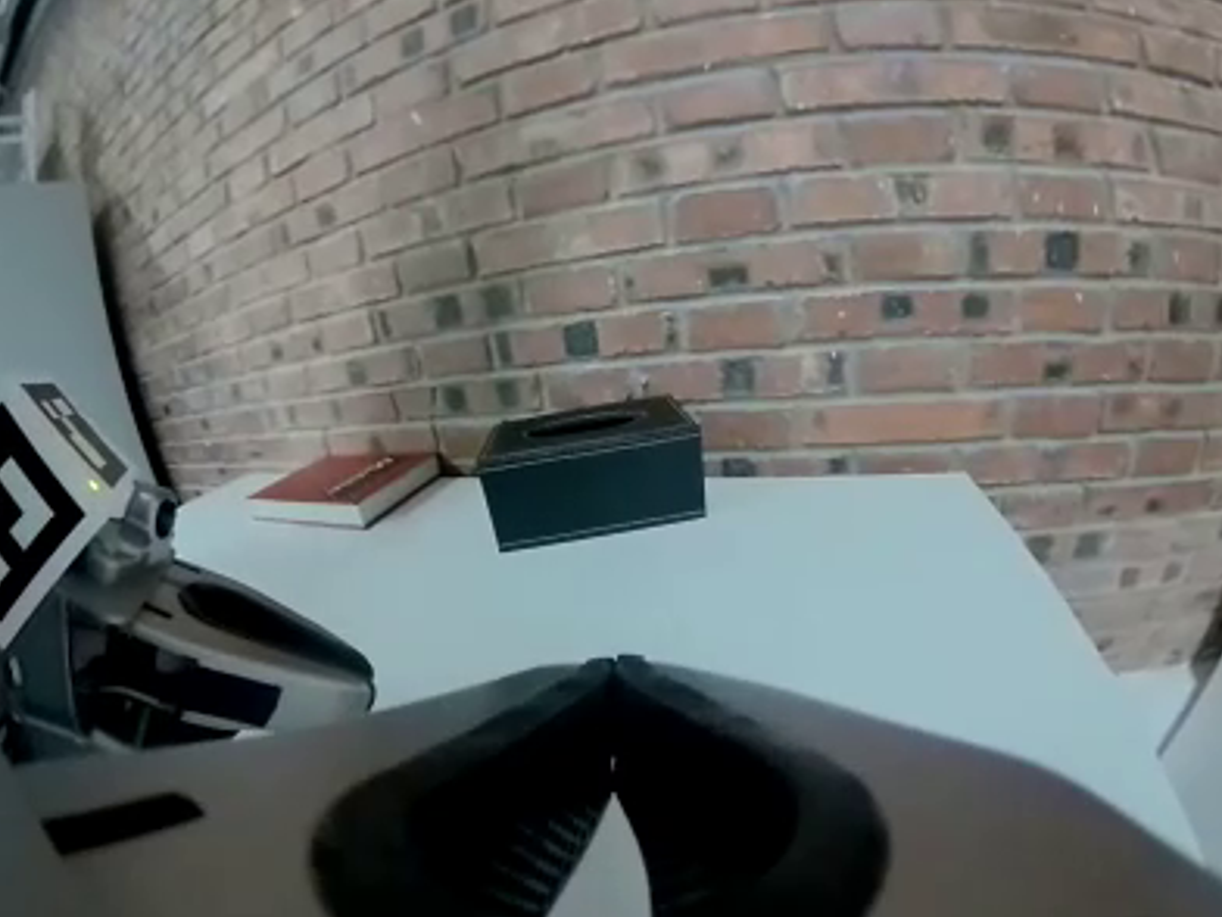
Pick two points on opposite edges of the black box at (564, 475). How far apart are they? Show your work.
True span ≈ 19.6 cm
Opposite edges: (483, 489), (702, 452)
Span in pixels = sqrt((702 - 483)^2 + (489 - 452)^2) = 222 px
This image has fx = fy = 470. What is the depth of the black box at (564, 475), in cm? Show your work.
Distance = focal length * true span / span in pixels = 470 * 19.6 / 222 = 41.5 cm
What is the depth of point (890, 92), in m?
0.37
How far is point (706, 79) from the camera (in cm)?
40.9
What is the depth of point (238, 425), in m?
0.77
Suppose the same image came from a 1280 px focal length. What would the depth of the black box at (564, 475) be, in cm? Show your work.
Distance = focal length * true span / span in pixels = 1280 * 19.6 / 222 = 113.0 cm
